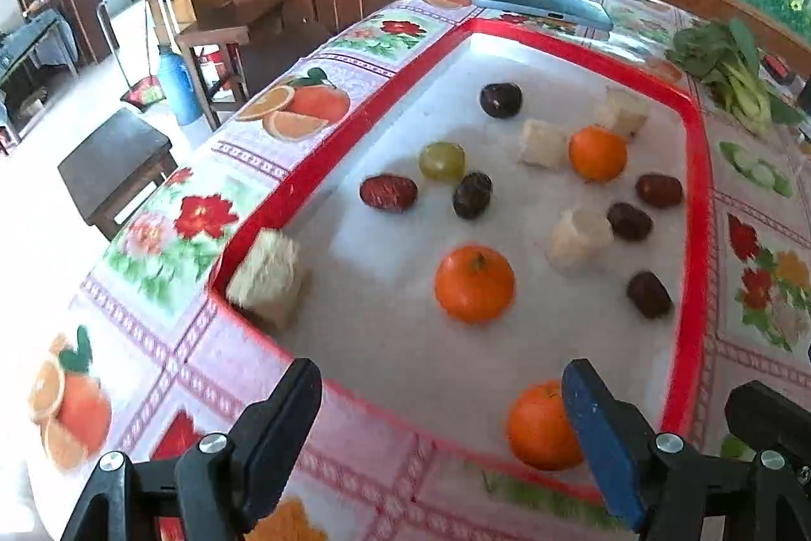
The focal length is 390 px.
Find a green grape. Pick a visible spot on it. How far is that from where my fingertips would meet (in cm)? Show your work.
Where the fingertips would meet: at (441, 361), depth ≈ 13.1 cm
Green grape: at (442, 162), depth ≈ 20.3 cm
Forward = object depth - fingertip depth = 20.3 - 13.1 = 7.2 cm
Right of the fingertips ≈ 0.1 cm
Down from the fingertips ≈ -8.6 cm
Straight-line distance = √(forward² + right² + down²) = √(7.2² + 0.1² + (-8.6)²) = 11.2 cm
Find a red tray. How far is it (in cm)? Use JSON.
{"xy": [694, 209], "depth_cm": 19.8}
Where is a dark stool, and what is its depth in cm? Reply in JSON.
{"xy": [115, 160], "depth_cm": 62.1}
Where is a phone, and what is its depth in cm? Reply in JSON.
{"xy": [539, 2], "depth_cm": 37.1}
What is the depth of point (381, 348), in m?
0.16
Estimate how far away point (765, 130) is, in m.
0.27
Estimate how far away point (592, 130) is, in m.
0.21
